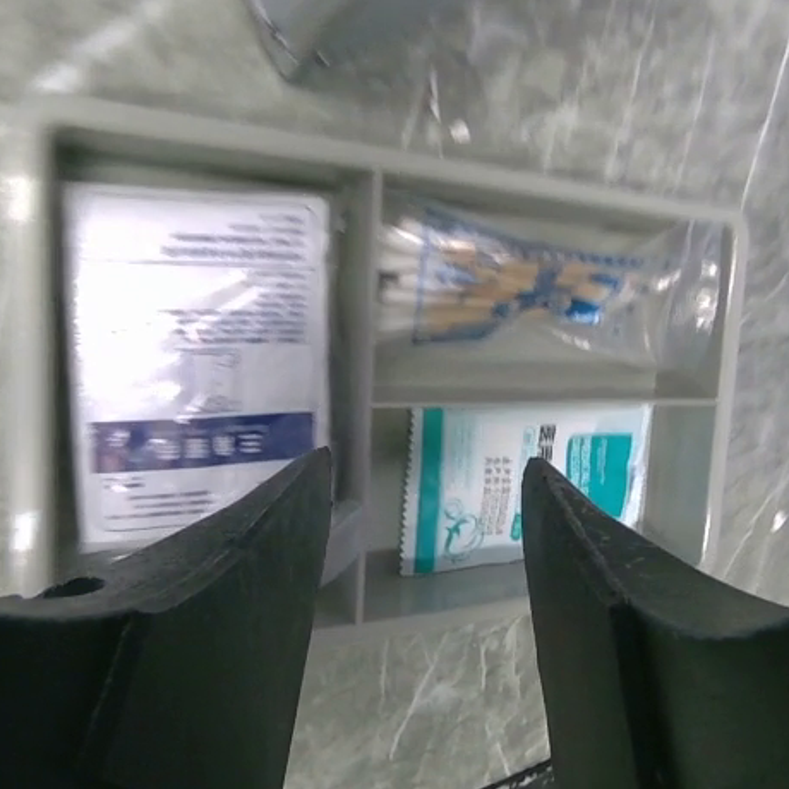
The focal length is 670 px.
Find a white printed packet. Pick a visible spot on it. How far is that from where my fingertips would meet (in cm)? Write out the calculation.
Where the fingertips would meet: pixel (425, 468), depth ≈ 14.9 cm
White printed packet: pixel (198, 307), depth ≈ 17.6 cm
Ahead = object depth − fingertip depth = 17.6 − 14.9 = 2.7 cm
Right of the fingertips ≈ -6.1 cm
Down from the fingertips ≈ -3.9 cm
Total distance = √(ahead² + right² + down²) = √(2.7² + (-6.1)² + (-3.9)²) = 7.7 cm
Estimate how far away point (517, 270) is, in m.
0.21
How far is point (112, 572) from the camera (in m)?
0.08
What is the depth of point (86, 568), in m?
0.17
